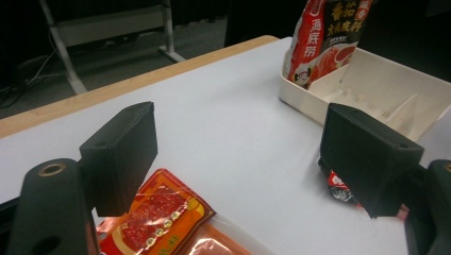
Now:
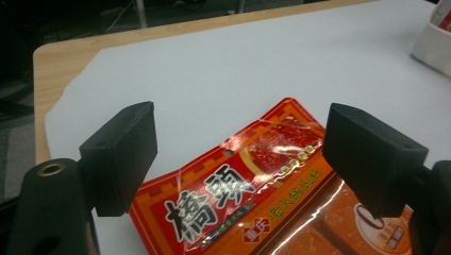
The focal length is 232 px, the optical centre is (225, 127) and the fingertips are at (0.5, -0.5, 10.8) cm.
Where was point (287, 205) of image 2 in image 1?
out of view
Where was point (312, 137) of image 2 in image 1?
[179, 202]
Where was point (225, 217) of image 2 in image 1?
out of view
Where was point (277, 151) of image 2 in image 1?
[146, 223]
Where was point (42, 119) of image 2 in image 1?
out of view
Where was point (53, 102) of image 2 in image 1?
out of view
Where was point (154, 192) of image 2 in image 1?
out of view
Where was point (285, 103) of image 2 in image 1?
[157, 174]
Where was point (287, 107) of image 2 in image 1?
[159, 178]
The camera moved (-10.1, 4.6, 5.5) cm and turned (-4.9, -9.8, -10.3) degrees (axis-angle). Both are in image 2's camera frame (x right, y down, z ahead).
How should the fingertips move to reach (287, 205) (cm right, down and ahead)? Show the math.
Same point in image 1: out of view, so can't triangulate
Estimated depth ≈ 16.6 cm
Right of the camera = (x - centre x) · depth / focal length = (287 - 225) · 16.6 / 232 = 4.4 cm
Down from the camera = (y - centre y) · depth / focal length = (205 - 127) · 16.6 / 232 = 5.6 cm
From the fingertips = (right, down, depth) - fingertips = (4.4, 5.6, 16.6) - (0.5, -0.5, 10.8) = (3.9, 6.1, 5.8) cm
Would closing now pinch that exact spot? no
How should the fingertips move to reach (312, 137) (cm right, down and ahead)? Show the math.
Same point in image 1: (179, 202)
Lens distortion: small
Without the rotation = (179, 202) rotated by (4.9, 9.8, 10.3) degrees = (209, 174)
Disparity in x = 209 - 312 = -103 px
Pixels from centre = 209 - 225 = -16 px
Depth = (focal length · move right - pixels from centre · move ahead) / disparity = (232 · (-10.1) - (-16) · 5.5) / (-103) = (-2343.2 - (-88)) / (-103) = -2255.2 / (-103) = 21.9 cm
Right of the camera = (x - centre x) · depth / focal length = (312 - 225) · 21.9 / 232 = 8.2 cm
Down from the camera = (y - centre y) · depth / focal length = (137 - 127) · 21.9 / 232 = 0.9 cm
From the fingertips = (right, down, depth) - fingertips = (8.2, 0.9, 21.9) - (0.5, -0.5, 10.8) = (7.7, 1.4, 11.1) cm
Would closing now pinch that exact spot? no
